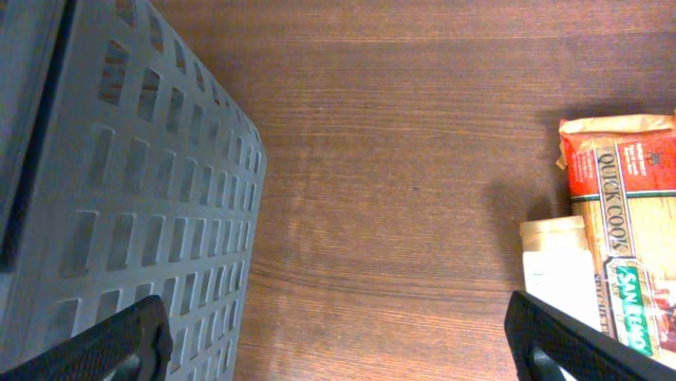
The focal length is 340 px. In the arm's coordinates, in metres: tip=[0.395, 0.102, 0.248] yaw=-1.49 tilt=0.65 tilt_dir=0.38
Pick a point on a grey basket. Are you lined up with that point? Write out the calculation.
Grey basket: at (139, 215)
Spot straight below the gripper: (392, 265)
Gap right in the image ≈ -0.117 m
Gap up in the image ≈ 0.033 m
Image right, in the arm's axes = (cos(yaw), sin(yaw)) = (cos(-1.49), sin(-1.49)) = (0.081, -0.997)
Image up, in the arm's axes = (-sin(yaw), cos(yaw)) = (0.997, 0.081)
Move = gap right × image right + gap up × image up = -0.117 × (0.081, -0.997) + 0.033 × (0.997, 0.081) = (0.023, 0.119) m
Target = tip + move = (0.395, 0.102) + (0.023, 0.119) = (0.418, 0.221) m
Distance to move = √(0.023² + 0.119²) = 0.121 m
Lined up (within 0.02 m)? 0.121 ≥ 0.02, so no
